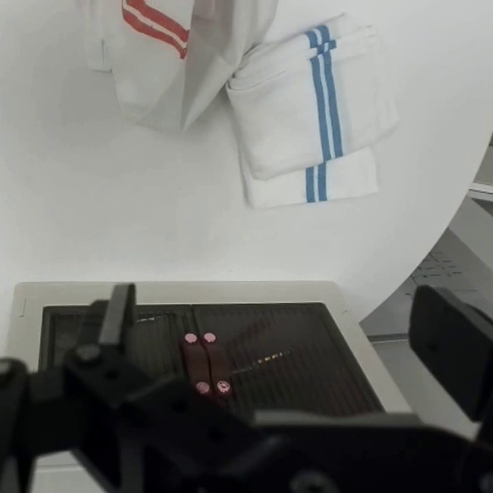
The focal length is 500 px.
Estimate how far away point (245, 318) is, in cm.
68.7
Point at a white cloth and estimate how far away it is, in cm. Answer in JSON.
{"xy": [308, 90], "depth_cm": 52.7}
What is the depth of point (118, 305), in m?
0.141
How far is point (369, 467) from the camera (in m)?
0.086
